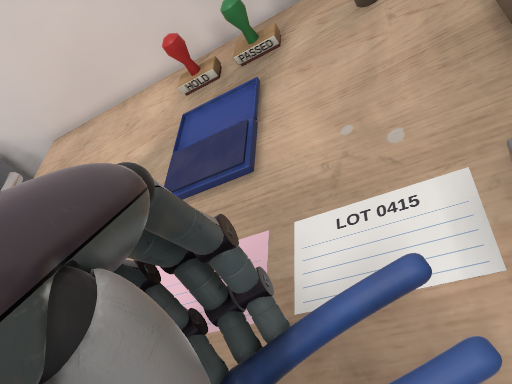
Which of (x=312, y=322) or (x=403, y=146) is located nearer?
(x=312, y=322)

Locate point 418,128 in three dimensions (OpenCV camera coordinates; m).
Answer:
(0.121, -0.047, 0.320)

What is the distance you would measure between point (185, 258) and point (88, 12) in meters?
0.53

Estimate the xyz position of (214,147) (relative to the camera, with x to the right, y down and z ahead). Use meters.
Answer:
(-0.042, -0.045, 0.437)

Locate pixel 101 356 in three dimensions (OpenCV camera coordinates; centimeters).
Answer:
(-2.7, 2.9, 7.5)

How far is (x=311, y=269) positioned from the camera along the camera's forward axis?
29.7 centimetres

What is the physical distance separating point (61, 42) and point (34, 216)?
0.64 metres

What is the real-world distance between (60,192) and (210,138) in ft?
1.19

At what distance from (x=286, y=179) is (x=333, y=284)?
11.5 cm

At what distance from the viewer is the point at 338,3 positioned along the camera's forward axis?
19.69 inches

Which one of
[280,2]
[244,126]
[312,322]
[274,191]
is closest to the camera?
[312,322]

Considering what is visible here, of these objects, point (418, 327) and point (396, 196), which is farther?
point (396, 196)

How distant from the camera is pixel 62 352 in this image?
7.4 cm

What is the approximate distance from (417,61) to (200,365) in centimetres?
34.4

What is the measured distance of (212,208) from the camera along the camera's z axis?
1.314ft

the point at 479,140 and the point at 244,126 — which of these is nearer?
the point at 479,140

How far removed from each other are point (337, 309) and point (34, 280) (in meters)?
0.13

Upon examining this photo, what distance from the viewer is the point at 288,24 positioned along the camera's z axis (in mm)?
539

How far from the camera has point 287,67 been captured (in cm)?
47.8

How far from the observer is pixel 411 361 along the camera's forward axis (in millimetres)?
227

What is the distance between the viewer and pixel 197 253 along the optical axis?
17.1cm

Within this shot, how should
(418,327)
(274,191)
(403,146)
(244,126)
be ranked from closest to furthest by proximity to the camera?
1. (418,327)
2. (403,146)
3. (274,191)
4. (244,126)

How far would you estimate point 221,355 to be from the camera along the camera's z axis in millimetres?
296
